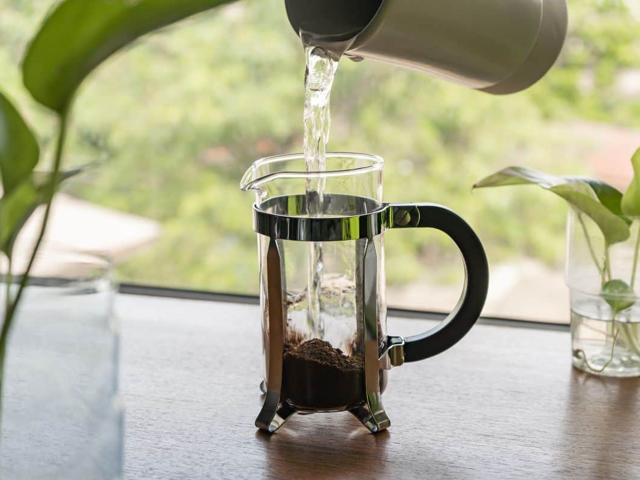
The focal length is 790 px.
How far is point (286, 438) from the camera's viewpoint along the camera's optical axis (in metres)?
0.63

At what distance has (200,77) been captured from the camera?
3.26 metres

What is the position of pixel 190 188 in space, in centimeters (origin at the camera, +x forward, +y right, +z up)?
(341, -56, 23)

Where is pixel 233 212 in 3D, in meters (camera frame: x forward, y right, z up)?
(3.30, -0.36, 0.12)

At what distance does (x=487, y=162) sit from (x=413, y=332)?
95.7 inches

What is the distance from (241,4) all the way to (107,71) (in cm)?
68

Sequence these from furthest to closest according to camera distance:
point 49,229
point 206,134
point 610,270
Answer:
1. point 206,134
2. point 49,229
3. point 610,270

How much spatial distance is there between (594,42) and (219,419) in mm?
2885

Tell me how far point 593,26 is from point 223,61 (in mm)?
1499

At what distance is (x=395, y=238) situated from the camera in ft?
10.6

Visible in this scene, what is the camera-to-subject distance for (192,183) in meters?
3.41

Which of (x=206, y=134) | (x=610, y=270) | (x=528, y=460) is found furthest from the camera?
(x=206, y=134)

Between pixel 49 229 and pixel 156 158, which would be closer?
pixel 49 229

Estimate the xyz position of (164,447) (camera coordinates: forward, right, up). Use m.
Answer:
(0.61, -0.12, -0.16)

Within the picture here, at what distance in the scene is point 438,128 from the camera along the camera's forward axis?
3194mm

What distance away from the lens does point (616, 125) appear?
3127 mm

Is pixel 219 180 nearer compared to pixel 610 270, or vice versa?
pixel 610 270

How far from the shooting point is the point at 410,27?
0.64 meters

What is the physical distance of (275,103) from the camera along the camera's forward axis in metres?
3.27

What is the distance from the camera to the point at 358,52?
0.67 metres

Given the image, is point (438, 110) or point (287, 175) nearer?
point (287, 175)

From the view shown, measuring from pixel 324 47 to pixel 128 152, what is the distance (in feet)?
9.52

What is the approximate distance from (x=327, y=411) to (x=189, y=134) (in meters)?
2.86
